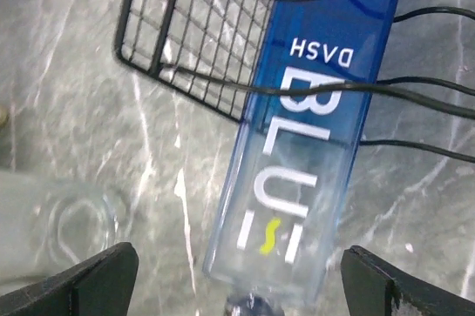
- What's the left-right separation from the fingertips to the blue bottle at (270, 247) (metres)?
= 0.014 right
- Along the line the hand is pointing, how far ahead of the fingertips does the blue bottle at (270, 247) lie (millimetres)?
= 22
